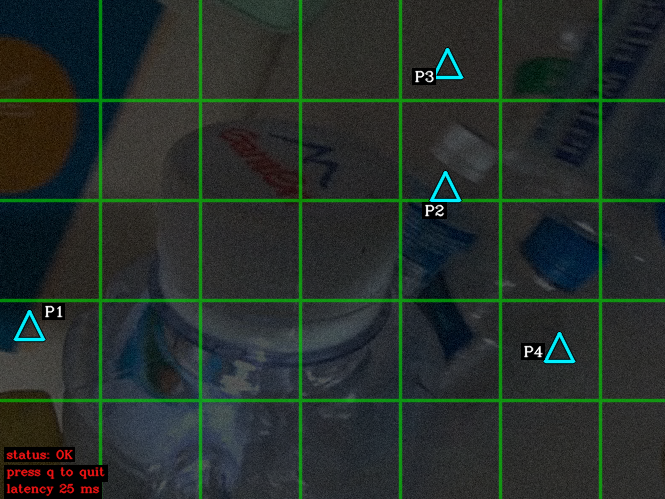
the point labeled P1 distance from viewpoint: 71.9 cm
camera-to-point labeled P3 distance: 44.7 cm
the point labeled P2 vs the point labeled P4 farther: the point labeled P2
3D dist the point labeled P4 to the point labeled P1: 59.8 cm
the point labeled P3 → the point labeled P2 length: 10.6 cm
